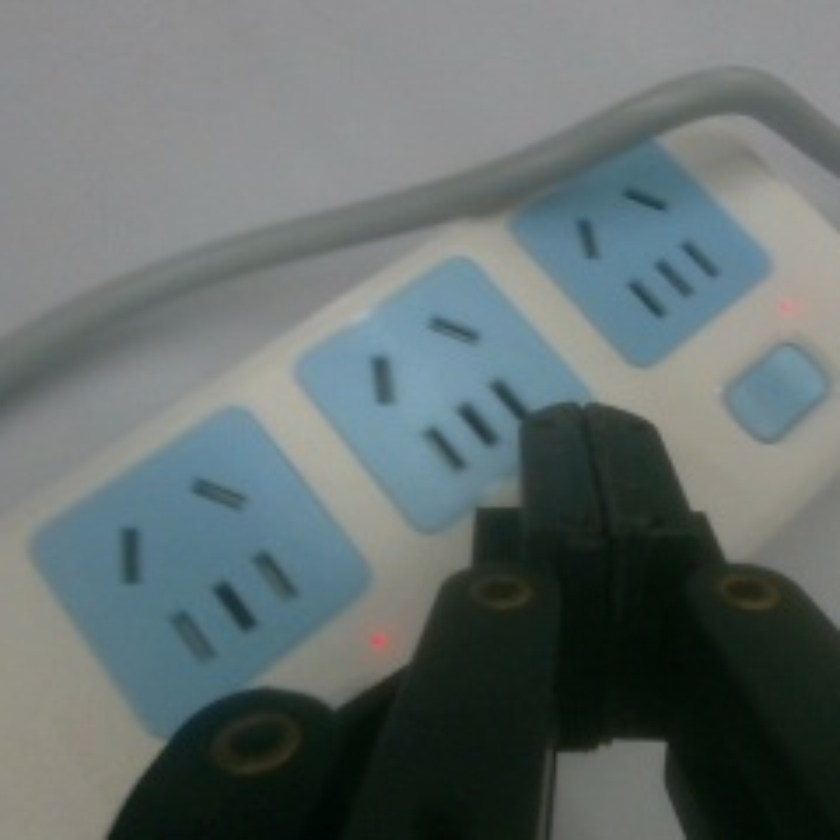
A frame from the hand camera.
For an arm entering from the right edge of the camera's view, which of the power strip at <229, 565> or the blue switch button at <775, 393> is first in line?
=> the blue switch button
Going straight to the blue switch button at <775, 393> from the power strip at <229, 565>, does the wrist move toward the image's right or left side?
=> right
